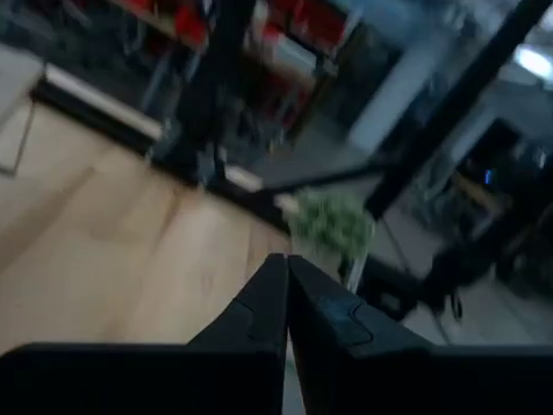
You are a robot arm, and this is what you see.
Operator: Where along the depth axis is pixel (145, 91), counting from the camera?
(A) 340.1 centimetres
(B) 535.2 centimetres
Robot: A
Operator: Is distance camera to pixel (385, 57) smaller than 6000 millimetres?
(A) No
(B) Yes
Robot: B
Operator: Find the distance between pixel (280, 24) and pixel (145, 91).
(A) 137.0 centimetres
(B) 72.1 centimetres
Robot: A
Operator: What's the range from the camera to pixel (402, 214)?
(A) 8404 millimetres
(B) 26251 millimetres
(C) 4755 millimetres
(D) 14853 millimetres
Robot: C
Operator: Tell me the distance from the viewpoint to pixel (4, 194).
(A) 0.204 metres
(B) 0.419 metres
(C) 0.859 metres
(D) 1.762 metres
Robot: B
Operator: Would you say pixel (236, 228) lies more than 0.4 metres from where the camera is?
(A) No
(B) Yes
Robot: B
